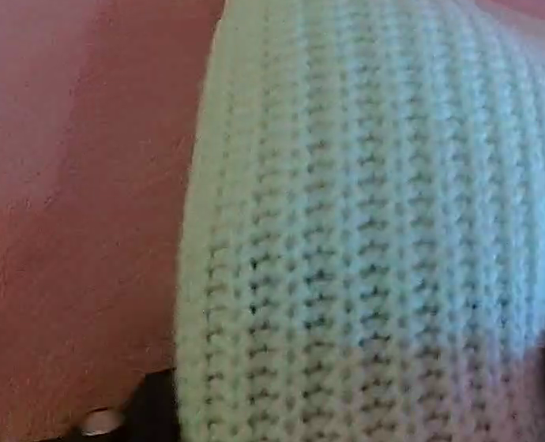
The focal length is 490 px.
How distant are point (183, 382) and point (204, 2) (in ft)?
0.440

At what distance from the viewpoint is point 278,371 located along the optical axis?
89 millimetres

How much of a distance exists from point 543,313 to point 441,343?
29mm

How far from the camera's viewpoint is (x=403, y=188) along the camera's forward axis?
95 mm

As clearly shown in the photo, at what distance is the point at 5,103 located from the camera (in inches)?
5.04

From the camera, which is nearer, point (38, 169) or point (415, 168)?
point (415, 168)

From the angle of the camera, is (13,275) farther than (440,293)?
Yes

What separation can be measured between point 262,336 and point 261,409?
0.046ft

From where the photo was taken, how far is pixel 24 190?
126 mm

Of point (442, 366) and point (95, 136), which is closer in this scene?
point (442, 366)

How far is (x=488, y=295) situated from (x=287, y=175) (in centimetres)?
4.9

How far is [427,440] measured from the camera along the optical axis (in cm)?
8.6

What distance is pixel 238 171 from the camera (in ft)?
0.330

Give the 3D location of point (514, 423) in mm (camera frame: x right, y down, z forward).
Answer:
(50, 45, 89)

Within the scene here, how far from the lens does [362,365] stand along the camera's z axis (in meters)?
0.089

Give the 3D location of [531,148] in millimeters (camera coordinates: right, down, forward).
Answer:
(61, -17, 102)

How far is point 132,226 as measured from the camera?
5.43 inches

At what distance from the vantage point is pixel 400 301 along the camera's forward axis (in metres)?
0.092

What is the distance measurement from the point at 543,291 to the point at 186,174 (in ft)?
0.350

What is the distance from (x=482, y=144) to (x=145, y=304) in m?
0.098

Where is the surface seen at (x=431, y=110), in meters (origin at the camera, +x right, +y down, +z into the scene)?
(0.034, -0.024, 0.099)
